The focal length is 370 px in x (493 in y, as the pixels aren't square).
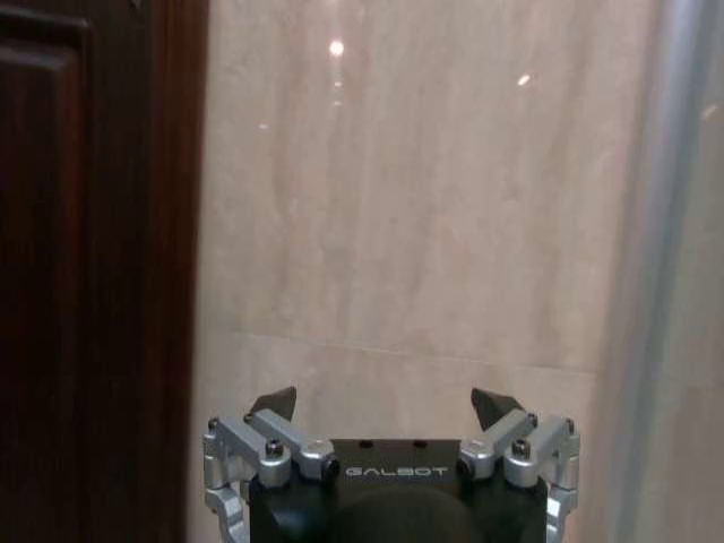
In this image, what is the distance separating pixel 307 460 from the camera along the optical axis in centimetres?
12.5

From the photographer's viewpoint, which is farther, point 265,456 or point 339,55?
point 339,55

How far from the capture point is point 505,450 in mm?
133

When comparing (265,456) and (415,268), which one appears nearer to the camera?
(265,456)

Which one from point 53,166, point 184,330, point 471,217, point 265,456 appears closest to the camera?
point 265,456

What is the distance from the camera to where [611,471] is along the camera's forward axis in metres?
0.45

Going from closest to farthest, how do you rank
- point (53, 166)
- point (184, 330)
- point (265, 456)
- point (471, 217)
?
point (265, 456) < point (184, 330) < point (471, 217) < point (53, 166)

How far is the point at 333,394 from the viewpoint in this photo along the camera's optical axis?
0.44m

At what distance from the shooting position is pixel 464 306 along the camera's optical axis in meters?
0.45

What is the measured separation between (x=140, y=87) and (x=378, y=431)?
1.495 ft

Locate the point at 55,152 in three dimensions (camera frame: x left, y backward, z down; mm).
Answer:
(412, -481, -124)

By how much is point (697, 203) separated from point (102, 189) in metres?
0.75

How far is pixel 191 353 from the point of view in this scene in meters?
0.41

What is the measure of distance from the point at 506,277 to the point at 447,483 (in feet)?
1.19

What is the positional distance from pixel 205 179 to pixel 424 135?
251mm

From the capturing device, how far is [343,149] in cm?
41.7

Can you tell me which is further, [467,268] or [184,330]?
[467,268]

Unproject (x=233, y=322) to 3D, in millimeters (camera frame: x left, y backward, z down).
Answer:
(154, -423, 40)

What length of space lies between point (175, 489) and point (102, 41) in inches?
17.04

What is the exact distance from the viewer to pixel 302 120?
1.342 feet

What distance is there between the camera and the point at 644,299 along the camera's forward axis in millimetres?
434

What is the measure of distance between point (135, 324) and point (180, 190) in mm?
215

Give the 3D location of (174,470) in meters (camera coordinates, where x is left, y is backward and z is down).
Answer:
(0.217, -0.410, 0.163)
